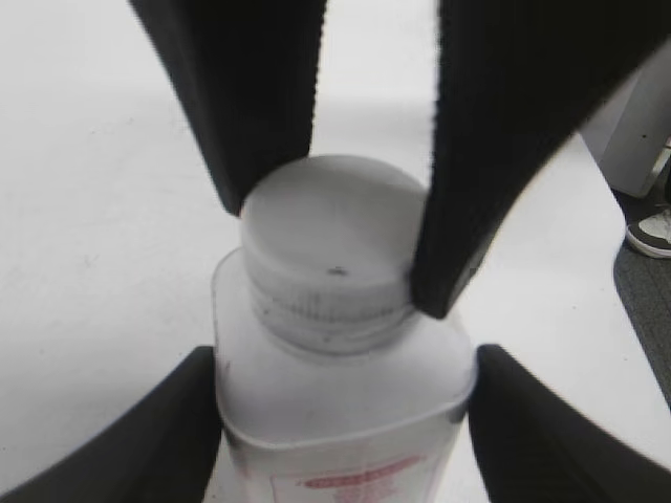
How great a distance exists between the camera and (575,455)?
3.01 inches

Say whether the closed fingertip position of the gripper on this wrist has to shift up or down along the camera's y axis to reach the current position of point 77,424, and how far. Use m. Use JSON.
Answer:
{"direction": "down", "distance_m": 0.036}

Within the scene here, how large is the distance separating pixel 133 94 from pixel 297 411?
1.072ft

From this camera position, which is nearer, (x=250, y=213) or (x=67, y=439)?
(x=250, y=213)

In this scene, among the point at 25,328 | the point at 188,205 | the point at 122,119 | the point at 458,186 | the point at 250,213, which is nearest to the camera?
the point at 458,186

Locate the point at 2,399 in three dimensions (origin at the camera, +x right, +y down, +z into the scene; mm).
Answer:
(-129, 64, 202)

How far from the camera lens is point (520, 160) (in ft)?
0.218

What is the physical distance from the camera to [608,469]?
72 mm

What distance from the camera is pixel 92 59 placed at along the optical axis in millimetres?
403

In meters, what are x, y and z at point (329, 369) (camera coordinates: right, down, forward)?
(-0.001, 0.026, 0.100)

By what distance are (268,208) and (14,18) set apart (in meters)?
0.482

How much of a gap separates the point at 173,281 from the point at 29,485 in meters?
0.179

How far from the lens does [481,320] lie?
23.2 cm

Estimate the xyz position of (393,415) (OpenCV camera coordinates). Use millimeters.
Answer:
(11, 35, 101)

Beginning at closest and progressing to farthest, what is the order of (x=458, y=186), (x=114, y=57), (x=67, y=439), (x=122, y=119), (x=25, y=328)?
(x=458, y=186)
(x=67, y=439)
(x=25, y=328)
(x=122, y=119)
(x=114, y=57)

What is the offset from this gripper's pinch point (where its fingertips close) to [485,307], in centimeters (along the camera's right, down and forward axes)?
(6.6, -0.2, 11.7)

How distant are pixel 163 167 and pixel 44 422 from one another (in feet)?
0.519

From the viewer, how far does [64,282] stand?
244 mm

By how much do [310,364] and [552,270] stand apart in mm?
189

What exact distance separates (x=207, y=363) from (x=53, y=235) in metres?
0.198

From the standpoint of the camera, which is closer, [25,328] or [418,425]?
[418,425]

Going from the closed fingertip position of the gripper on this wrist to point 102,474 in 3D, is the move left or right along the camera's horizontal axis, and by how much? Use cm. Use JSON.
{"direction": "left", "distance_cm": 3.5}

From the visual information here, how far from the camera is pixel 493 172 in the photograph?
0.069m

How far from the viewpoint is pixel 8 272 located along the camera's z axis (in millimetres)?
248

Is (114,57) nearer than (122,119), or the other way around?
(122,119)

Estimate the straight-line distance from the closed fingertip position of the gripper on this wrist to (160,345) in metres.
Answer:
0.127

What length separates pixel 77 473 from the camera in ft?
0.241
